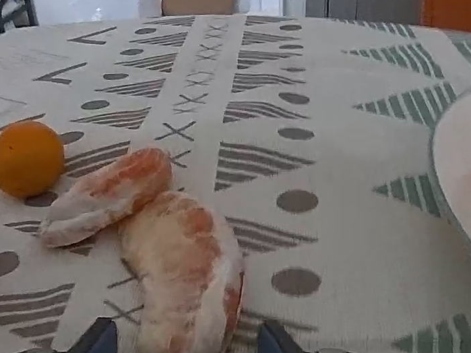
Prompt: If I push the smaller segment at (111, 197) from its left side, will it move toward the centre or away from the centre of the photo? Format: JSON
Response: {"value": "toward the centre"}

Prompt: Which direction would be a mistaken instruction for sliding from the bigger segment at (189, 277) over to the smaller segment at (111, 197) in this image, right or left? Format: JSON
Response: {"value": "right"}

